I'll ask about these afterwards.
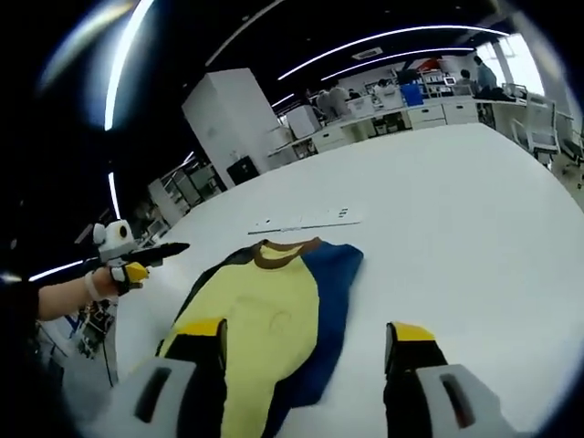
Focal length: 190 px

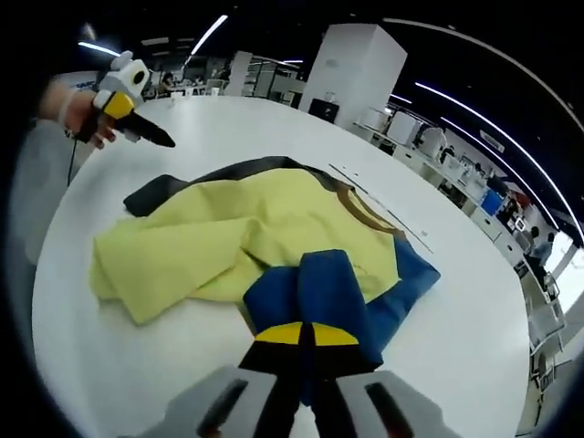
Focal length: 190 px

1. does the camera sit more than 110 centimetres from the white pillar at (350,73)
Yes
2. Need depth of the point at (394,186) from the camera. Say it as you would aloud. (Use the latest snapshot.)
Forty-six centimetres
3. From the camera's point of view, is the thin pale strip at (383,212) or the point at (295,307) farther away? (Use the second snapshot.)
The thin pale strip at (383,212)
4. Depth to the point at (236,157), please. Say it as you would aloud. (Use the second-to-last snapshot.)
Two hundred seventy-one centimetres
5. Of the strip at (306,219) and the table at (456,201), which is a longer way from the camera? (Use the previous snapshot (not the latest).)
The strip
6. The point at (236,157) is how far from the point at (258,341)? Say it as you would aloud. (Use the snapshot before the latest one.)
Three hundred centimetres
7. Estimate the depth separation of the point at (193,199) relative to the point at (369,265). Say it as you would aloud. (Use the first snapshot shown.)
Five hundred twenty-two centimetres
